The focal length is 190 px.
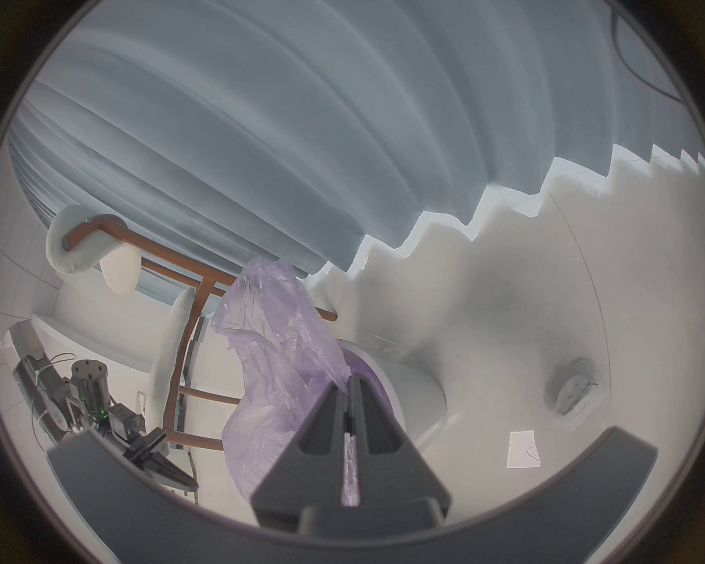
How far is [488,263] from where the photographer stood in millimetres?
345

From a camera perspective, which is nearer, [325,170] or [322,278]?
[325,170]

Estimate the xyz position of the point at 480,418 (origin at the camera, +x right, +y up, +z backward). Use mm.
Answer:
(229, -241, -252)

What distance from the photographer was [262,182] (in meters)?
0.39

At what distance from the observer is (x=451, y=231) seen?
0.43m

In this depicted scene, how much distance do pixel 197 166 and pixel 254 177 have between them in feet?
0.44

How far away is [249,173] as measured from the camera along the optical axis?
0.37 metres

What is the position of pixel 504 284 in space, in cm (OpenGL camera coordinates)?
(29.9, -0.3, -30.9)

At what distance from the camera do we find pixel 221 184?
1.136 feet

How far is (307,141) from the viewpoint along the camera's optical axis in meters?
0.28

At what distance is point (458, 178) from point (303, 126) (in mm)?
303

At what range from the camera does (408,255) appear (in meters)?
0.50

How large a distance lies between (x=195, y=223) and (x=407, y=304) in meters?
0.75

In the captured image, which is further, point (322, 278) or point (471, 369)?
point (322, 278)

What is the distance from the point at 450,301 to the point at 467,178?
0.851 ft

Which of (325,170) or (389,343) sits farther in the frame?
(389,343)

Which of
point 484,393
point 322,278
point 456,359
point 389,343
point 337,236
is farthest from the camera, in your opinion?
point 322,278

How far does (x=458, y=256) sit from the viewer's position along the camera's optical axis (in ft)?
1.31

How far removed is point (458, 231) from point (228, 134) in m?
0.59

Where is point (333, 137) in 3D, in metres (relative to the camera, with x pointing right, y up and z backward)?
(-0.033, 0.271, -0.300)

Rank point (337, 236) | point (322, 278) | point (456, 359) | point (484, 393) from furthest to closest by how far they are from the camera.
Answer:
1. point (322, 278)
2. point (337, 236)
3. point (456, 359)
4. point (484, 393)

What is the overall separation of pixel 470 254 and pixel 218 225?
717 mm

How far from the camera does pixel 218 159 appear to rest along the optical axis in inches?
12.58
